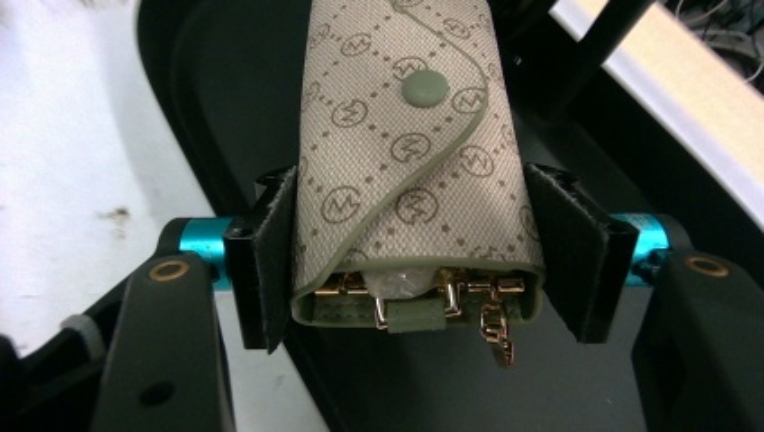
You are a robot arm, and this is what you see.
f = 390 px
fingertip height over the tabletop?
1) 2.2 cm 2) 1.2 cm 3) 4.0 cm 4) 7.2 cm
3
